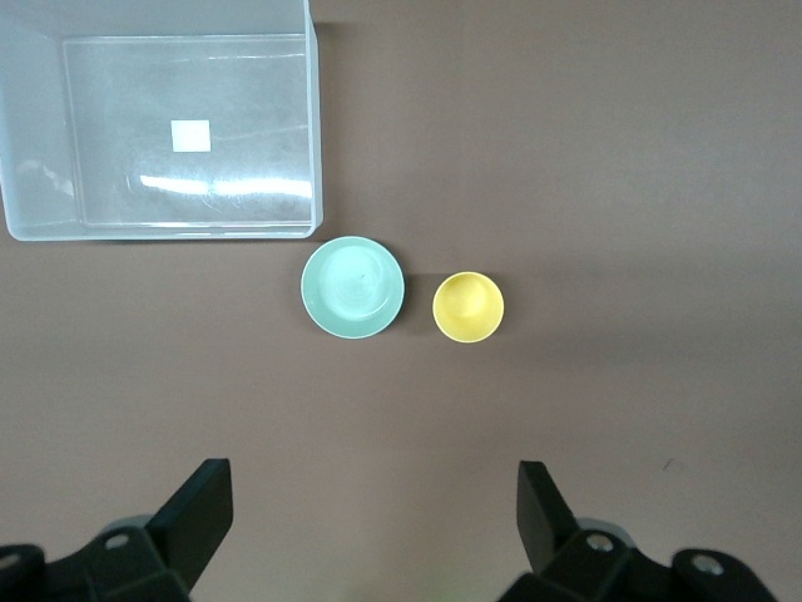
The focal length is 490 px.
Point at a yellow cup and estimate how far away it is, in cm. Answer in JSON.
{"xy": [469, 301], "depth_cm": 56.4}
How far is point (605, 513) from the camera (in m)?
0.657
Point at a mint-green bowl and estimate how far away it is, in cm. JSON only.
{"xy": [352, 281], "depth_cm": 60.6}
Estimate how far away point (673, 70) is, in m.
0.558
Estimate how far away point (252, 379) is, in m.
0.628
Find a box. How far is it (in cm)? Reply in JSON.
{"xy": [159, 119], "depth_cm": 57.3}
